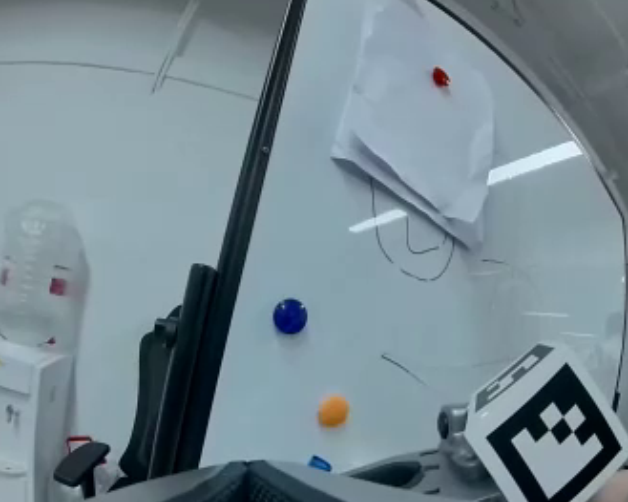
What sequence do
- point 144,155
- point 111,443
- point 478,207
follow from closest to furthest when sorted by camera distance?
point 478,207, point 111,443, point 144,155

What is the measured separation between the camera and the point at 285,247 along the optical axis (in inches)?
9.75

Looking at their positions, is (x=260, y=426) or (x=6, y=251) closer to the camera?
(x=260, y=426)

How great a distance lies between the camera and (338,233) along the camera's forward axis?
0.894 feet

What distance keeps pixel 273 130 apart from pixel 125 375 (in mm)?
1057

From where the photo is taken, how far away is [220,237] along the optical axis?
113.4 centimetres

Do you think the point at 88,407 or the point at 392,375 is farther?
the point at 88,407

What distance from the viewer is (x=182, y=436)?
17.7cm

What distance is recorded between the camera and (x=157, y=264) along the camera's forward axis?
1006 millimetres

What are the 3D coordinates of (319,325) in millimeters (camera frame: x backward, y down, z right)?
(-248, 64, 6)

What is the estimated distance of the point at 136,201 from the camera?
3.359ft

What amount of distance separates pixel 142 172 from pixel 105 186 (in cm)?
15.8

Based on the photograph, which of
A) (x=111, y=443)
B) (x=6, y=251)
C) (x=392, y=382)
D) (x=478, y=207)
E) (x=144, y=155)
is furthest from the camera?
(x=144, y=155)

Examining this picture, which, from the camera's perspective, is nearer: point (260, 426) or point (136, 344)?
point (260, 426)

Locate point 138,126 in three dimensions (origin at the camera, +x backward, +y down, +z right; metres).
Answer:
(-1.094, -0.576, -0.714)

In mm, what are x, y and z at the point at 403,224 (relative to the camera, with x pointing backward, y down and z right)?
(-309, -29, 92)

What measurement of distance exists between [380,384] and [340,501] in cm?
21.8

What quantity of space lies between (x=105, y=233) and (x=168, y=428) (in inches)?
41.78

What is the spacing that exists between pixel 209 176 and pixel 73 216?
579mm

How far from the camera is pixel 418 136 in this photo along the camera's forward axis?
340 millimetres

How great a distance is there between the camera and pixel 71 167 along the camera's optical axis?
0.941 meters

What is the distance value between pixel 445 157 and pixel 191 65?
1407 mm

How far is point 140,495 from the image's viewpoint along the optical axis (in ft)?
0.176
